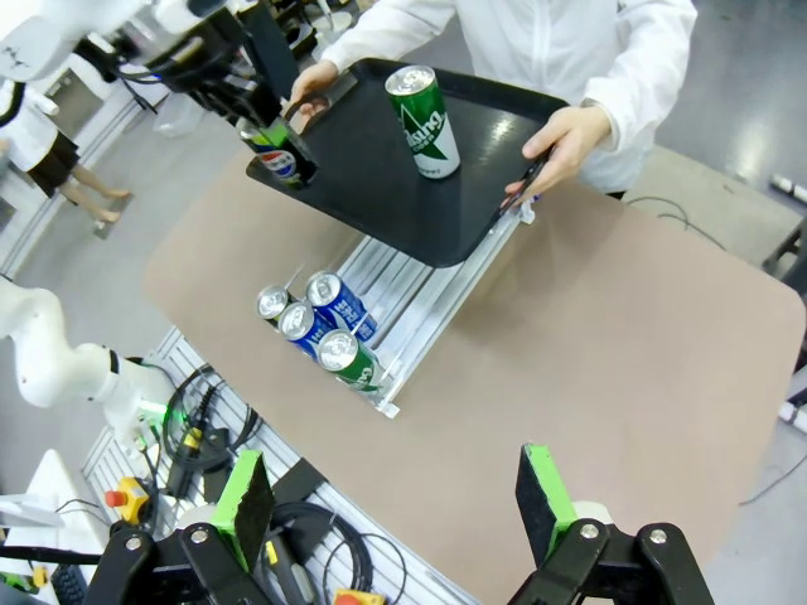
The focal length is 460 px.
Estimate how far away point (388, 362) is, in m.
0.65
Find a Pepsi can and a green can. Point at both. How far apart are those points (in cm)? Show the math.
Pepsi can: at (300, 324), depth ≈ 56.4 cm
Green can: at (343, 356), depth ≈ 52.7 cm
Offset in the image plane ≈ 6.9 cm
Depth offset = 56.4 - 52.7 = 3.7 cm
Total distance = √(offset in the image plane² + depth offset²) = √(6.9² + 3.7²) = 7.8 cm
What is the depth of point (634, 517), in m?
0.47
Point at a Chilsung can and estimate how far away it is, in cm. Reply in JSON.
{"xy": [412, 91], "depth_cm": 42.8}
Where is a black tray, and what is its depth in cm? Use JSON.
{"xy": [368, 183], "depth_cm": 57.1}
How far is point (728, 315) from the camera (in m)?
0.53
